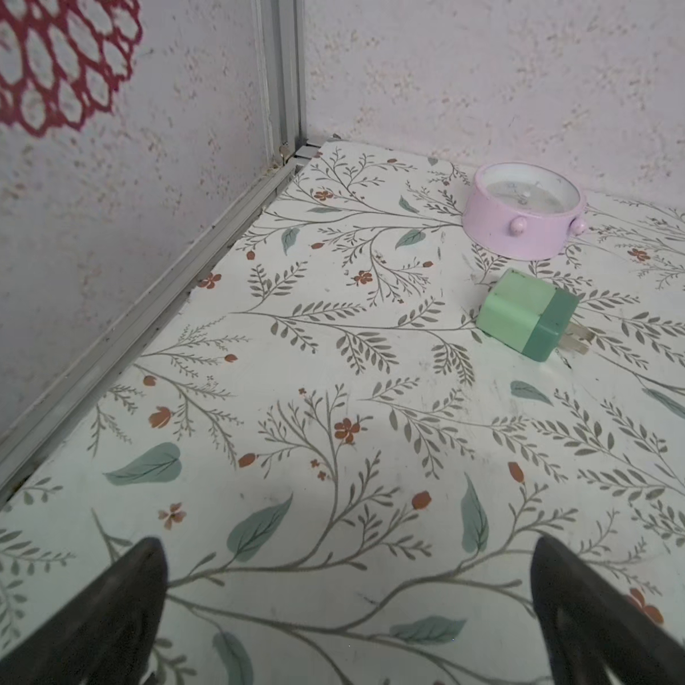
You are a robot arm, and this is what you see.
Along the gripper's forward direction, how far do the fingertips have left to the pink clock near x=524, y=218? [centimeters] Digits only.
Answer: 21.2
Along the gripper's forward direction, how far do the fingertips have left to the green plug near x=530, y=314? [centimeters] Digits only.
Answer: 13.4
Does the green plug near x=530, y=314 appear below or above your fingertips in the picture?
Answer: above
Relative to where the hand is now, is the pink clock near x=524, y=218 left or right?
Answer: right
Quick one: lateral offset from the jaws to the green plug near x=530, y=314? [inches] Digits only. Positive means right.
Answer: 3.9
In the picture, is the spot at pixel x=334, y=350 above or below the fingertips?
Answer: above
